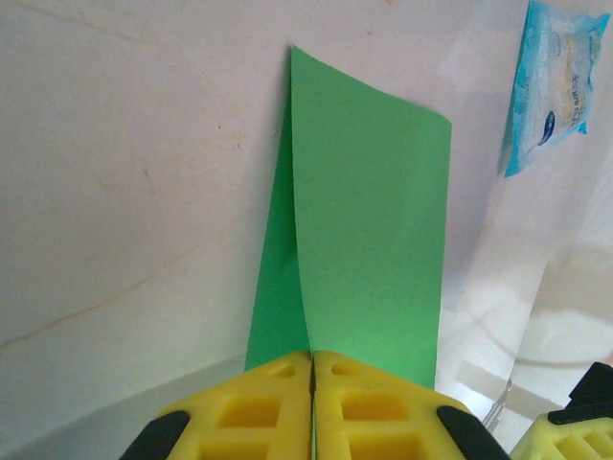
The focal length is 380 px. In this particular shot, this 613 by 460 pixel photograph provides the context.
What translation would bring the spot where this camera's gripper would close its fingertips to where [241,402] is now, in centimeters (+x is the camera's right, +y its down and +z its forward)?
(-1.4, -0.2, -2.2)

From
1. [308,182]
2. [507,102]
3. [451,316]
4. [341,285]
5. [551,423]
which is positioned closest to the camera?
[308,182]

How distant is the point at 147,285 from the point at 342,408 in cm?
4.3

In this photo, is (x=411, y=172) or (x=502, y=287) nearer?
(x=411, y=172)

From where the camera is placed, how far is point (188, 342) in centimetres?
8.3

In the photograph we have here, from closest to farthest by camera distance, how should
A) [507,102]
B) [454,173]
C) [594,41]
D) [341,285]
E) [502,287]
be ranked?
[341,285] < [454,173] < [507,102] < [594,41] < [502,287]

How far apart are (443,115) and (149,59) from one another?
4.79 inches

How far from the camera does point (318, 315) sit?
0.116 metres

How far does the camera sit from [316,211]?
104 mm

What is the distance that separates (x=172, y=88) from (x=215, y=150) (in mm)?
14

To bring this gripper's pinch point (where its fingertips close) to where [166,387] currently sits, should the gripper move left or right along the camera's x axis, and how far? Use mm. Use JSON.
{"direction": "left", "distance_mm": 32}

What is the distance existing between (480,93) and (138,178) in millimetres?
164

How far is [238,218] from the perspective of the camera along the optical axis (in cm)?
8.4

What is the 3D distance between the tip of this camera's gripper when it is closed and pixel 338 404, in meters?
0.028

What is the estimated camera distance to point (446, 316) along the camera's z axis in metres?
0.231

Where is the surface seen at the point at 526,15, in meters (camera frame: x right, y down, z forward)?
(0.114, -0.111, 0.194)

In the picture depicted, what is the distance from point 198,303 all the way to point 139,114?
4.1cm

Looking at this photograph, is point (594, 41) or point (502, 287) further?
point (502, 287)

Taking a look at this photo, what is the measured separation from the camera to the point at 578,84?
263 millimetres

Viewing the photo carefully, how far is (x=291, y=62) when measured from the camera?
83 mm

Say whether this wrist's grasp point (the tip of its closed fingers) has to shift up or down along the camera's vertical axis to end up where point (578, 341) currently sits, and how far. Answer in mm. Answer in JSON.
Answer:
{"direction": "down", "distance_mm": 145}

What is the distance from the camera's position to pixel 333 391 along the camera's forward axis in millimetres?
70

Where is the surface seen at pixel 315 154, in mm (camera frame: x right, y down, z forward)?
(2, -19, 98)

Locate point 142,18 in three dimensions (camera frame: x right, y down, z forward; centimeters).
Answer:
(-2.6, -3.3, 5.8)

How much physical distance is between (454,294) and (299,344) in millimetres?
151

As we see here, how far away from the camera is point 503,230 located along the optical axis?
284mm

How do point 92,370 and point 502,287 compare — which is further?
point 502,287
